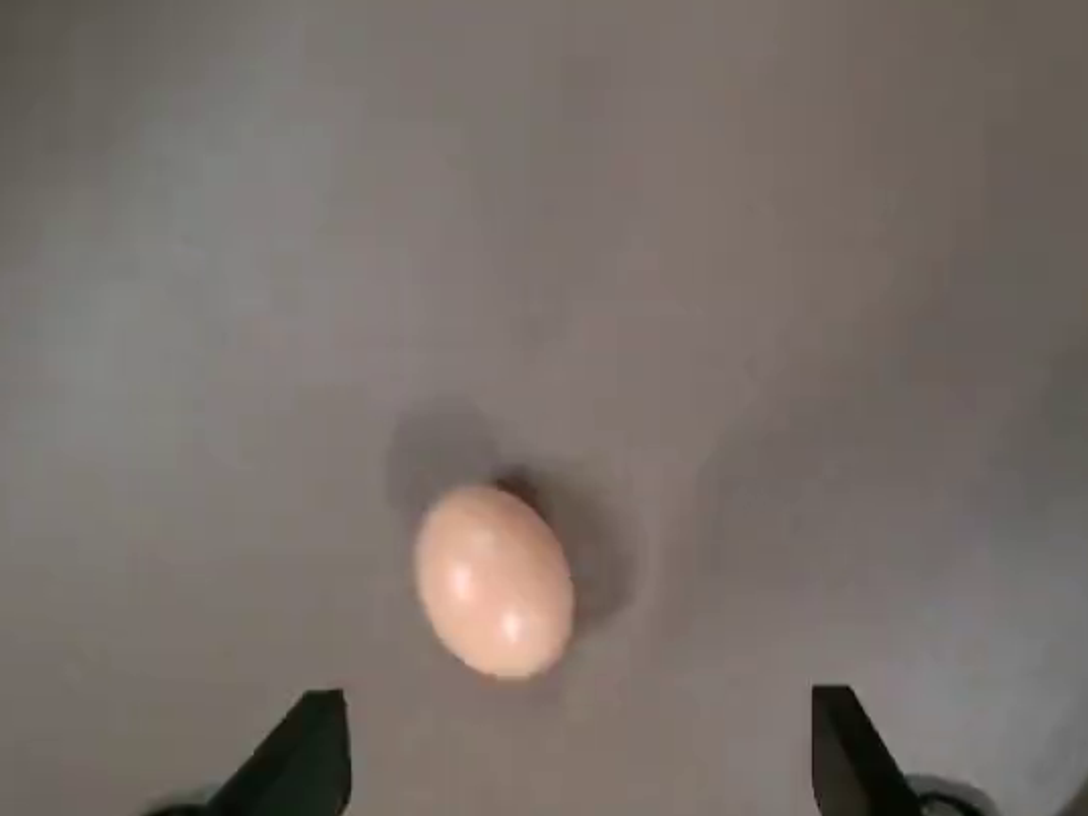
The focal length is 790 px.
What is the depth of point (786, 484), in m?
0.248
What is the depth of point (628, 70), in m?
0.224
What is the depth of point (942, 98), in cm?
22.4
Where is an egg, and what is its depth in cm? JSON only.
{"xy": [494, 581], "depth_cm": 21.9}
